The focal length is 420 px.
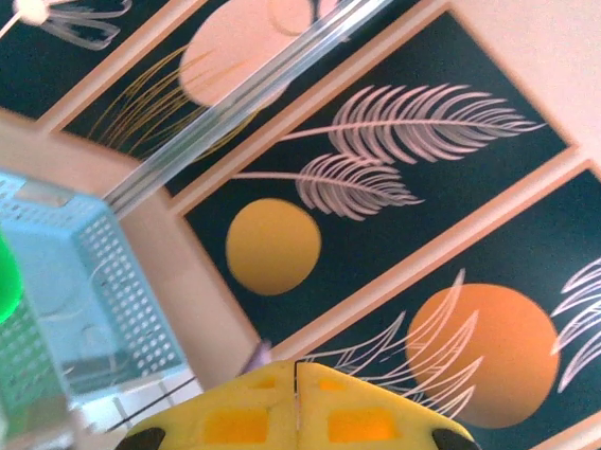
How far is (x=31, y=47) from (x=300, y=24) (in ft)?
1.404

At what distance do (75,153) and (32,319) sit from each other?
347 mm

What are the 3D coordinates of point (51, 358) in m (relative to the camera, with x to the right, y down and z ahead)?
(-0.235, 0.126, 0.382)

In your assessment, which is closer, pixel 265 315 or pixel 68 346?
pixel 68 346

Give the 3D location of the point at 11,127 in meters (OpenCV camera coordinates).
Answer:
(-0.380, -0.128, 0.533)

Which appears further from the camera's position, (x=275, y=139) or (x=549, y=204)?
(x=275, y=139)

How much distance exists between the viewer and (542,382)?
65.9cm

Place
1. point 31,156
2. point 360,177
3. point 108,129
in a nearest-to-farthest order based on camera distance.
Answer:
1. point 31,156
2. point 108,129
3. point 360,177

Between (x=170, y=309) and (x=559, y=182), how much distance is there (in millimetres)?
704

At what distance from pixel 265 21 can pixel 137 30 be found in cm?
21.6

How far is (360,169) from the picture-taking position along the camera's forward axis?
74.6 cm

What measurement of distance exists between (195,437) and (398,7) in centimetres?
82.2

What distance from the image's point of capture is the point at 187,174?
0.821 meters

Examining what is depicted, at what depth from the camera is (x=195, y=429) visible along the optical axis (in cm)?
6.4

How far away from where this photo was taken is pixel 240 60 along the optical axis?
27.92 inches

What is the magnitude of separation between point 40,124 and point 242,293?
0.426 m

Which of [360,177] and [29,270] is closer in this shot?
[29,270]

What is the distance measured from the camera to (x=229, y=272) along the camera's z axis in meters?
0.789

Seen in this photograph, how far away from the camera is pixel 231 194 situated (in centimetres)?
79.9

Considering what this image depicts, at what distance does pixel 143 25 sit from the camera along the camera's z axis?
0.528 meters

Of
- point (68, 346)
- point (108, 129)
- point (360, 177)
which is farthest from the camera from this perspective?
point (360, 177)

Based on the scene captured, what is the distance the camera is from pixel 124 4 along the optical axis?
48.6cm

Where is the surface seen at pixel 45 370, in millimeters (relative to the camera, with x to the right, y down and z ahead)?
(-243, 138, 384)
